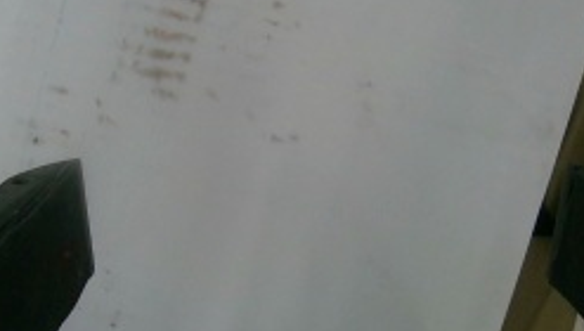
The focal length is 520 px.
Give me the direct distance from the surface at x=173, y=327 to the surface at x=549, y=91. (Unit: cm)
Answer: Approx. 26.2 cm
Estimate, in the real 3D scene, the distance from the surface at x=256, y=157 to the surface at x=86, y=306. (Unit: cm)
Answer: Approx. 13.1 cm
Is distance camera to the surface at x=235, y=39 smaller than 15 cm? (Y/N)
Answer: N
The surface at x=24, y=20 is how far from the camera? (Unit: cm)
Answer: Approx. 28.0 cm
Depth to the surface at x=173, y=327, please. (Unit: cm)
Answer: Approx. 30.0 cm
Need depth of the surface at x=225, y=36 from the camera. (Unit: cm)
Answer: Approx. 29.0 cm
